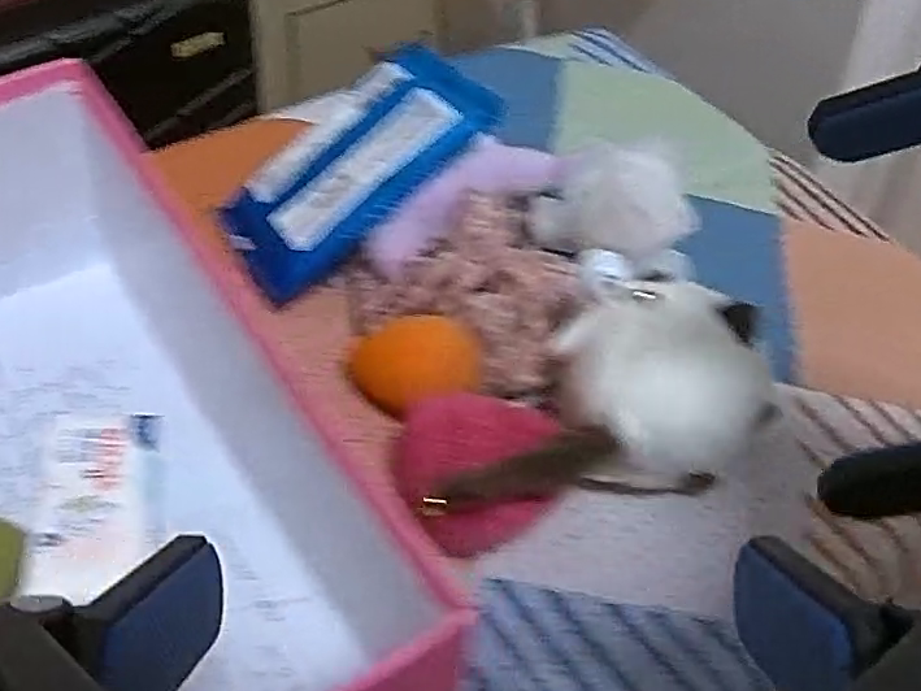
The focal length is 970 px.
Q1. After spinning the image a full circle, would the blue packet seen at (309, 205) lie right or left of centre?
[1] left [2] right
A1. 1

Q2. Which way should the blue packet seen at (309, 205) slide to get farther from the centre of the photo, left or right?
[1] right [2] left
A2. 2

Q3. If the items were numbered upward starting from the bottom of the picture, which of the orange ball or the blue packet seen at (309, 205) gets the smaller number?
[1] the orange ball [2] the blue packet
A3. 1

